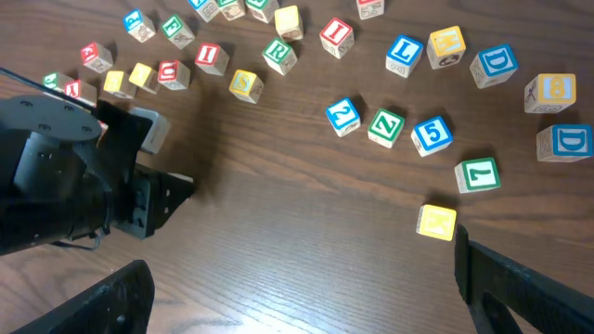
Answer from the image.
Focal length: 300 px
Test: the yellow block at column 446, row 38 width greater than 1.5 centimeters? Reply YES or NO.
Answer: YES
the blue-faced cube at column 432, row 135 how wide
Report lengths in centimetres.
Answer: 3.5 centimeters
Find the distance between the yellow block at column 446, row 38 and the yellow cube at column 436, row 223. Report lengths in centimetres.
Answer: 20.0 centimeters
